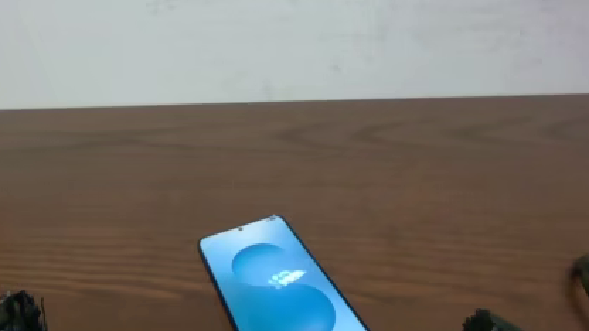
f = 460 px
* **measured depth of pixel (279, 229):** 0.375 m
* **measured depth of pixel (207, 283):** 0.333 m
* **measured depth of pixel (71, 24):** 0.572 m
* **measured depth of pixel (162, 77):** 0.608 m
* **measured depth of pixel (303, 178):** 0.451 m
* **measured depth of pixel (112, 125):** 0.574 m
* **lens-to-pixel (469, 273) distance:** 0.338 m
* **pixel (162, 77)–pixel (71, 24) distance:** 0.132 m
